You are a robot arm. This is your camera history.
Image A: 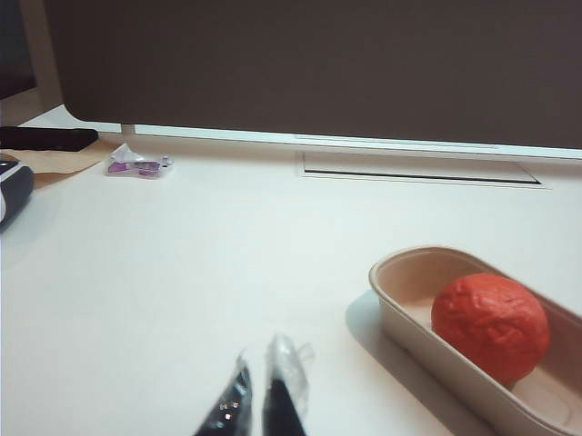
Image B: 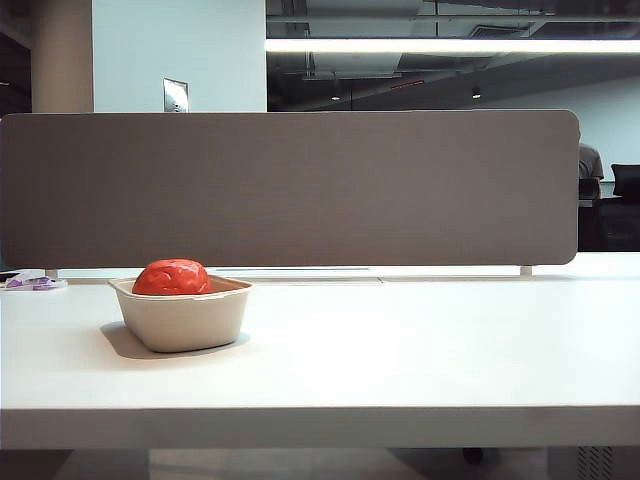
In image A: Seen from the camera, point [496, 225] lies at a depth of 0.52 m.
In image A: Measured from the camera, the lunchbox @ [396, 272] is 0.35 m away.
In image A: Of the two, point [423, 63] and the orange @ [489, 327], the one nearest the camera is the orange @ [489, 327].
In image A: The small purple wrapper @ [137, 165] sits 0.60 m from the camera.
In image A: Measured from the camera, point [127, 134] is 0.74 m away.
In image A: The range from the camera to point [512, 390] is 0.29 m.
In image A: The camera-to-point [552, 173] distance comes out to 0.70 m.
